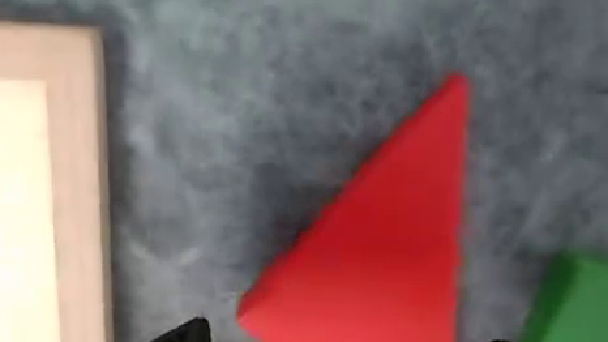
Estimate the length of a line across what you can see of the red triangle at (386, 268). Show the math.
Actual size ≈ 3.9 cm
Edges: (274, 263), (455, 272)
Size in pixels = √((455 - 274)² + (272 - 263)²) = 181 px
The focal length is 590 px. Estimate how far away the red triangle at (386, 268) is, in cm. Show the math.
Depth = focal length · actual size / size in pixels = 590 · 3.9 / 181 = 12.7 cm
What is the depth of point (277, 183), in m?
0.13
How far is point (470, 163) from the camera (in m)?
0.13
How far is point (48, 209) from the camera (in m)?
0.13
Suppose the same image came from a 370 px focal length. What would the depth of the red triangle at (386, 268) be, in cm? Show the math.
Depth = focal length · actual size / size in pixels = 370 · 3.9 / 181 = 8.0 cm
